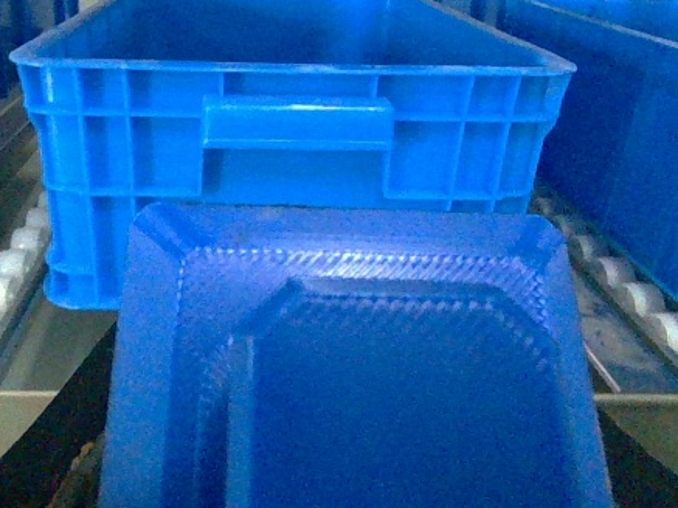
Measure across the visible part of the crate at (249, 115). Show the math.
Real size ≈ 30.5 cm
Edges: (45, 164), (535, 49)
Size in pixels = √((535 - 45)² + (164 - 49)²) = 503 px
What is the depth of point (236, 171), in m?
0.360
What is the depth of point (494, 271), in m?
0.068
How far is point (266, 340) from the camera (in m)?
0.067
